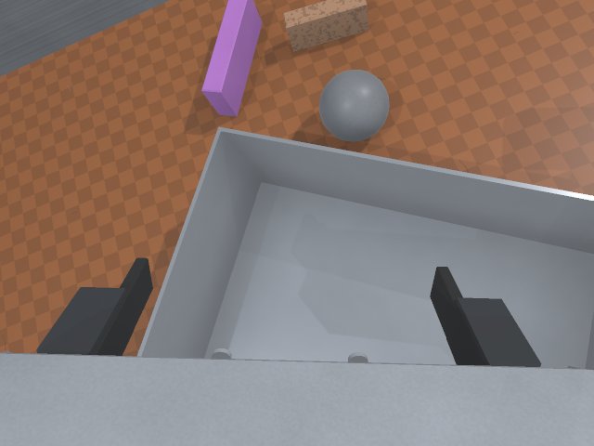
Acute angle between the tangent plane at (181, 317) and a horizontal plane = 90°
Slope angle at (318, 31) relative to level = 90°
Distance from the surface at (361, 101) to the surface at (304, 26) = 8.2 centimeters
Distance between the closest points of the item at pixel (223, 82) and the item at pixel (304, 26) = 2.5 centimeters
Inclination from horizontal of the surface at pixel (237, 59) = 90°
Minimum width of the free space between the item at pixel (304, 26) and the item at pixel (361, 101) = 4.6 centimeters
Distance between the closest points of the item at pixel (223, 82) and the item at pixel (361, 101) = 6.3 centimeters
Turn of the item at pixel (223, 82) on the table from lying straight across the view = 77°
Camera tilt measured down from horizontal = 70°
